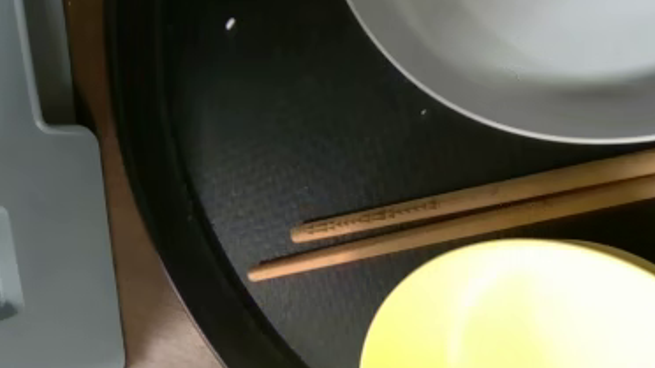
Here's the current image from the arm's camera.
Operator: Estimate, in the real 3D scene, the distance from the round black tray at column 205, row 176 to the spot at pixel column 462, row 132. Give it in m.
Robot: 0.137m
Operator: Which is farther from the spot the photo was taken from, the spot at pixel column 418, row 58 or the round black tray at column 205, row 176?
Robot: the round black tray at column 205, row 176
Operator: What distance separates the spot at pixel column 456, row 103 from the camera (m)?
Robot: 0.186m
